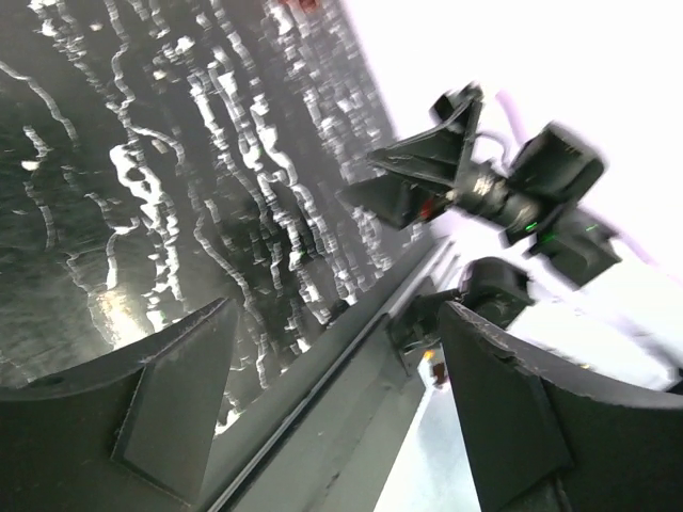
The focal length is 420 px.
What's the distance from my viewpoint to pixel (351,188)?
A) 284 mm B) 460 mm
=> B
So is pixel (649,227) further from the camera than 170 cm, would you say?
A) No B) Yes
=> A
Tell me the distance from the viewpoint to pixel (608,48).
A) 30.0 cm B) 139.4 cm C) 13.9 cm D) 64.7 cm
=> D
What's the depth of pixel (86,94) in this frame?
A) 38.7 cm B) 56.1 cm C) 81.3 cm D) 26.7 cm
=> D
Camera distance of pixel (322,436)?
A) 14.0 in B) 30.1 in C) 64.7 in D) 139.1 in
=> A
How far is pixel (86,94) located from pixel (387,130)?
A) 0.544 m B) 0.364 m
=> A
